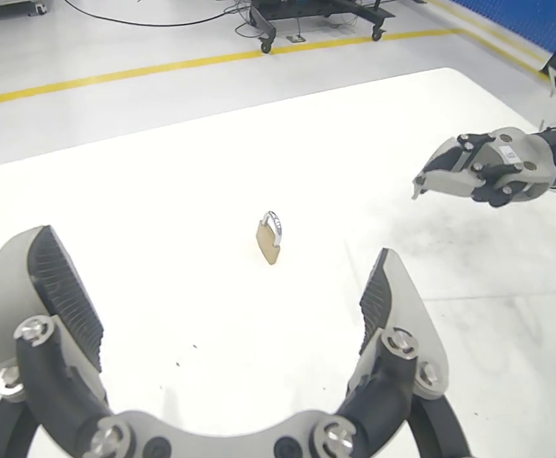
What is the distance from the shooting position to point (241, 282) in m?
0.351

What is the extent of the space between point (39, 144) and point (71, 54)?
0.963m

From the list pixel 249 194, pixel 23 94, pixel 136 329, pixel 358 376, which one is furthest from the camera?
pixel 23 94

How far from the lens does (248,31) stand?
2394 millimetres

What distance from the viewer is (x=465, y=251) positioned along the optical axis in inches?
17.17

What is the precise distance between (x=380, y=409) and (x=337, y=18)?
3234 mm

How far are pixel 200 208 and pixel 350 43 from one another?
254.7 centimetres

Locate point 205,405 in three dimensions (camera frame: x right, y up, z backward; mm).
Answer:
(-66, -163, -272)

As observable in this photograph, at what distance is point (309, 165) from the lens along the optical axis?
0.482 meters

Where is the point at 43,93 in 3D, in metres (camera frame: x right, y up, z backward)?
(-1.347, 0.795, -1.602)

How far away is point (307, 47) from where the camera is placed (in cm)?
232.1

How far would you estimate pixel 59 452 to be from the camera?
0.224 m

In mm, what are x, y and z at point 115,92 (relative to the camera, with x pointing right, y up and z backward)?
(-943, 804, -1703)

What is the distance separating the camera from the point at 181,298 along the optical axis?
32.5 cm

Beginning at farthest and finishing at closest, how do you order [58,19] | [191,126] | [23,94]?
[58,19] → [23,94] → [191,126]

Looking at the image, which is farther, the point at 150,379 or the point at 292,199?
the point at 292,199

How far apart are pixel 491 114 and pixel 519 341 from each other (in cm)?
47.4

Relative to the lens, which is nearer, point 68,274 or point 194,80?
point 68,274

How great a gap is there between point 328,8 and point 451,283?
2748 millimetres

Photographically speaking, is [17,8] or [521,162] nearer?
[521,162]

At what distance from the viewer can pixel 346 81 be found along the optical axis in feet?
6.916

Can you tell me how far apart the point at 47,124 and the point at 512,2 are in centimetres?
359.7

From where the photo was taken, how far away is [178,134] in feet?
1.555
